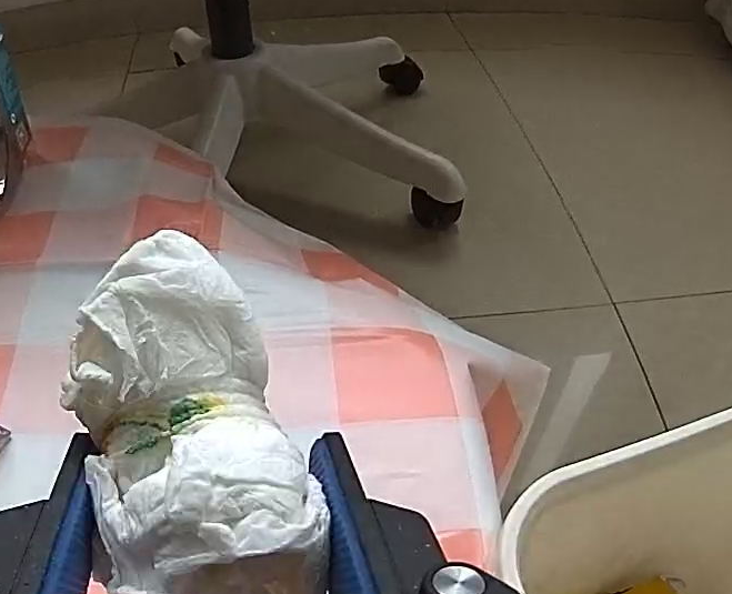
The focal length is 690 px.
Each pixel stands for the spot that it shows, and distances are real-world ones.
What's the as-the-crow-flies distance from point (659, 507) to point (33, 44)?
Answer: 127.6 centimeters
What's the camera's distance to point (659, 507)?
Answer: 33.2 centimeters
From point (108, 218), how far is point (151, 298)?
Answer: 31.9 centimeters
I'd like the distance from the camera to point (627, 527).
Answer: 33.5 centimeters
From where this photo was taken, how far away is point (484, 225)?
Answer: 80.8 centimeters
